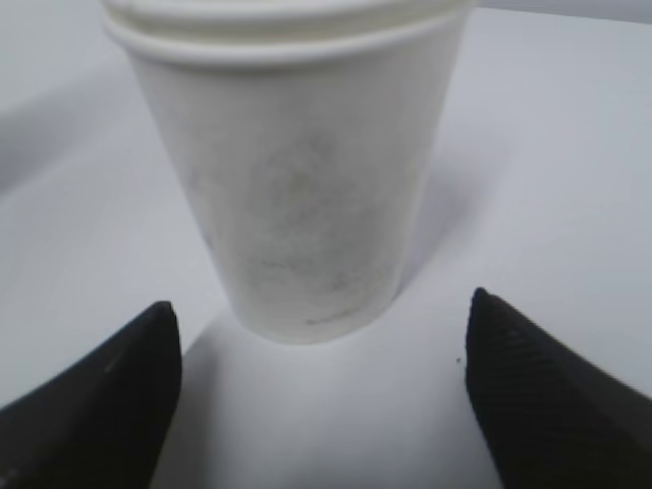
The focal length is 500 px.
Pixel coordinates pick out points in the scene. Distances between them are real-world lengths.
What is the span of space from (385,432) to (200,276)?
0.072 m

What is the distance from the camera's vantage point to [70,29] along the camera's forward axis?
35.7 cm

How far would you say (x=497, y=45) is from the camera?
0.276 m

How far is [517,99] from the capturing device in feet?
0.740

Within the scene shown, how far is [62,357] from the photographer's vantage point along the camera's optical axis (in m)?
0.131

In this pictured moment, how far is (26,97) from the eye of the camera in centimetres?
26.8

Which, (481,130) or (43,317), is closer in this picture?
(43,317)

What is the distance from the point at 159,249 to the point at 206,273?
22 mm

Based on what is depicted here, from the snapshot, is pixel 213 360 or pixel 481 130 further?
pixel 481 130

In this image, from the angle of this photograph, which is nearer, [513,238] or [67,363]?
[67,363]

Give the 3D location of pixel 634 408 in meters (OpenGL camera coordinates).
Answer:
(0.043, -0.026, -0.071)

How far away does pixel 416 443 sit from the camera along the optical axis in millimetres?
106

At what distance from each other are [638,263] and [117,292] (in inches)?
5.90

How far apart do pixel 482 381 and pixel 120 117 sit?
0.205 meters

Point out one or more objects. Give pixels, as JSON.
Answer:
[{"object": "cup", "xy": [296, 173]}]

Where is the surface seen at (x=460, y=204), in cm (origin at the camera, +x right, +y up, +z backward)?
(4.5, 0.7, -16.9)

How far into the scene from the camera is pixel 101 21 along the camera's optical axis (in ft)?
1.186

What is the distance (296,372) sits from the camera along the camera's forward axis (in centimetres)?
12.2
